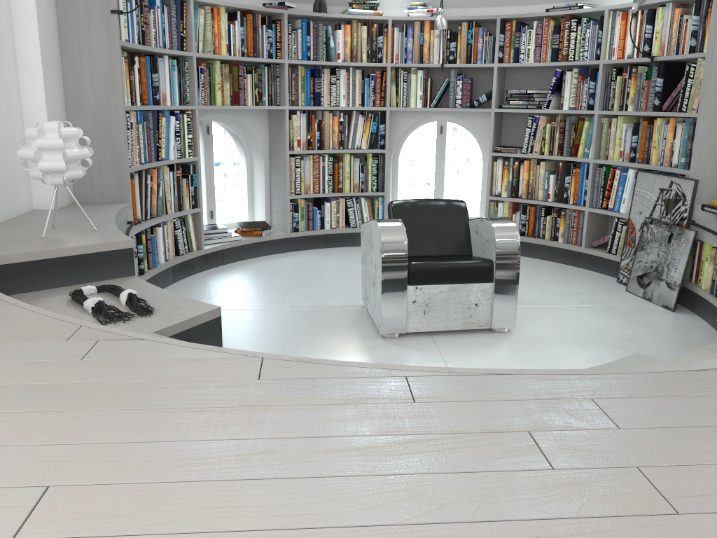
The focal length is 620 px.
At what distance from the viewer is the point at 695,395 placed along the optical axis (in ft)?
4.55

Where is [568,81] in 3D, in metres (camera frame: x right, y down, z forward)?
(1.72, -1.38, 5.09)

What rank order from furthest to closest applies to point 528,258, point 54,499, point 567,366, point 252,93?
point 528,258
point 252,93
point 567,366
point 54,499

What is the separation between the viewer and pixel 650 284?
4326 mm

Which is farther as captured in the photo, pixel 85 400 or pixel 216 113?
pixel 216 113

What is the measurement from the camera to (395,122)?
5962 millimetres

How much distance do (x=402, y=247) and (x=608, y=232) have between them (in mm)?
2610

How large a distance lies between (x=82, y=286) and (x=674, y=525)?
247cm

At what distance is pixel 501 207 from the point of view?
5.61 m

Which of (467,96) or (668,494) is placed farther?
(467,96)

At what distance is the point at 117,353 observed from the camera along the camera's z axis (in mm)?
1575

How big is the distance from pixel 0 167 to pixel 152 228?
1.27 metres

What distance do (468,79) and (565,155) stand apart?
108 cm

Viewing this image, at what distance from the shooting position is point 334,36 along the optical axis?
5.46m

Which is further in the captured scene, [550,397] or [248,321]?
[248,321]

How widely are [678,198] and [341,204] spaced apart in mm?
2787

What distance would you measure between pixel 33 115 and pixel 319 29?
2630mm

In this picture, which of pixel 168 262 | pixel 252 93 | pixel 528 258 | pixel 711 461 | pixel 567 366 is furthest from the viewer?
pixel 528 258

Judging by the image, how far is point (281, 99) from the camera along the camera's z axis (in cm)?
532

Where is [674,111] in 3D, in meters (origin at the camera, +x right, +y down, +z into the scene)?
(2.27, -0.99, 4.45)

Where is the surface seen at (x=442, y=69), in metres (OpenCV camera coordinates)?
(0.79, -1.69, 5.78)

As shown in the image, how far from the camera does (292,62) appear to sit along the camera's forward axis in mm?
5238

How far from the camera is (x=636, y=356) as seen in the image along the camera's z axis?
293cm
